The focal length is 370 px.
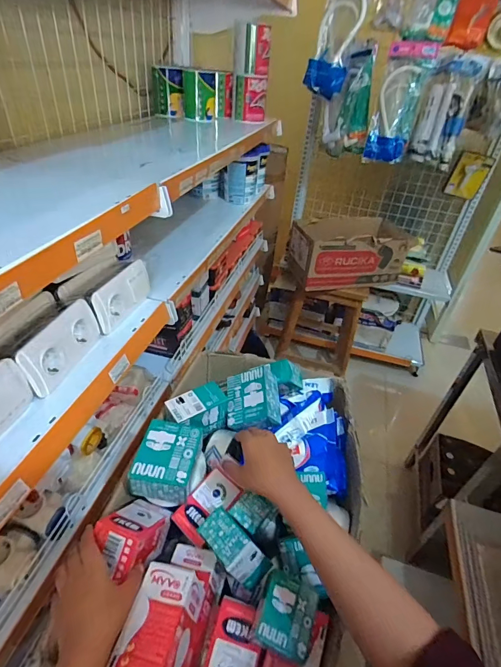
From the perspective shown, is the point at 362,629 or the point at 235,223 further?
the point at 235,223

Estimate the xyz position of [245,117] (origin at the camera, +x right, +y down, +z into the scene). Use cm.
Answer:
(-1.6, -73.0, 124.0)

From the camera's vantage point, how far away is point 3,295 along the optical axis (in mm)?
352

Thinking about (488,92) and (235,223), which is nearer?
(235,223)

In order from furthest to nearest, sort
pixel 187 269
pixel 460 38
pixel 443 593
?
pixel 460 38 → pixel 443 593 → pixel 187 269

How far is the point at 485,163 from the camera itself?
2.100m

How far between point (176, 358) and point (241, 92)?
914mm

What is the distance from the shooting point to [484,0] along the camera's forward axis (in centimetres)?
163.3

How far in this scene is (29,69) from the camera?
74.4 cm

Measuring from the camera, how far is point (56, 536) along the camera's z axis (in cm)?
57.5

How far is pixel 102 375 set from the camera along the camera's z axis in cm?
56.0

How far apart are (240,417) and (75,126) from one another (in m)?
0.819

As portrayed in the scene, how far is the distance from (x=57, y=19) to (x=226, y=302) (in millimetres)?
801

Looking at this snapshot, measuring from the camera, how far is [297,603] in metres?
0.450

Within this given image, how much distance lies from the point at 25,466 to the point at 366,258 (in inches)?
55.02

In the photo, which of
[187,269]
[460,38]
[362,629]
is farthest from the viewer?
[460,38]

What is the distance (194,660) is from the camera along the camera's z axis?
0.454 meters

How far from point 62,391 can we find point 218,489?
0.275m

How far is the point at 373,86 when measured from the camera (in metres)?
1.892

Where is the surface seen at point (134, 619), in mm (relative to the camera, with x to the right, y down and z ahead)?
(-132, 325, 417)

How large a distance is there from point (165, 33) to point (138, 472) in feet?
4.539

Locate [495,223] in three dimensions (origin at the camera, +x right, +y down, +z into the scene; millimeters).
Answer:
(1528, -690, 2290)

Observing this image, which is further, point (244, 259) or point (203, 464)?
point (244, 259)
